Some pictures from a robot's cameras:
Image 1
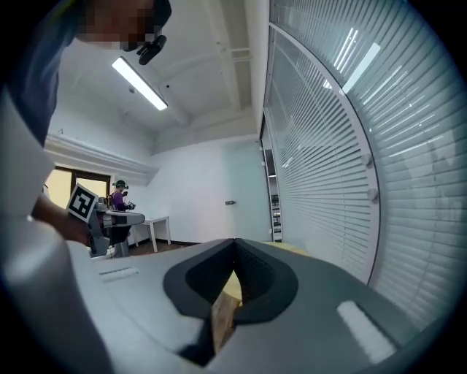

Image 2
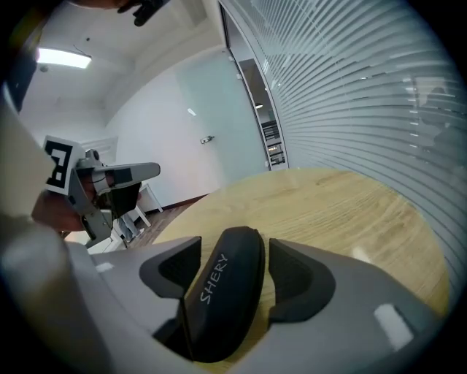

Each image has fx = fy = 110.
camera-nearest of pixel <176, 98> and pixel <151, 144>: Pixel <176, 98>.
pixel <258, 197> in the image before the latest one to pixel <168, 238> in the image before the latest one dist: 2.50m.
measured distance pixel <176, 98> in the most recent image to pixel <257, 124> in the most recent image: 1.31m.
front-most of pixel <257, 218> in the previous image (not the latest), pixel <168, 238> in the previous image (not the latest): Pixel <257, 218> in the previous image (not the latest).
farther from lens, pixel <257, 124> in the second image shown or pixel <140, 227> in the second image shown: Pixel <140, 227> in the second image shown.
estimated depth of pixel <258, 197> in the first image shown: 2.15m.
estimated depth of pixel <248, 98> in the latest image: 1.30m.
